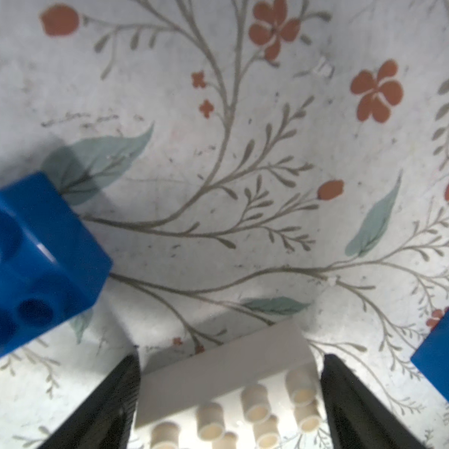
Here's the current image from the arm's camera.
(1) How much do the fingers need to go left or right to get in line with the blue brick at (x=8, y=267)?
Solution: left by 48 mm
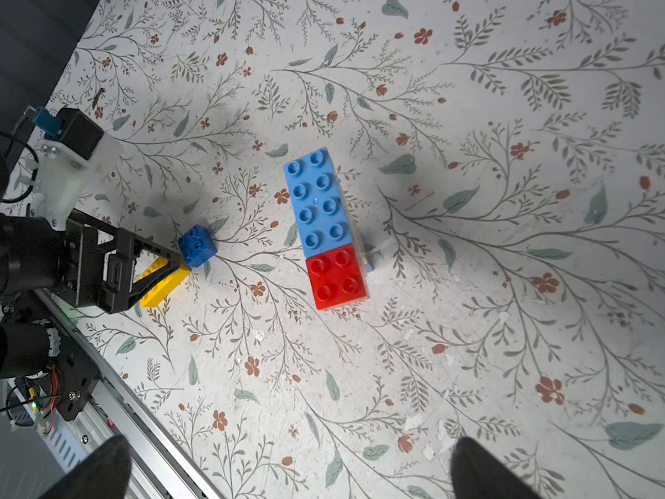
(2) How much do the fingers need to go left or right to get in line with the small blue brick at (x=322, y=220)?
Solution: right by 16 mm
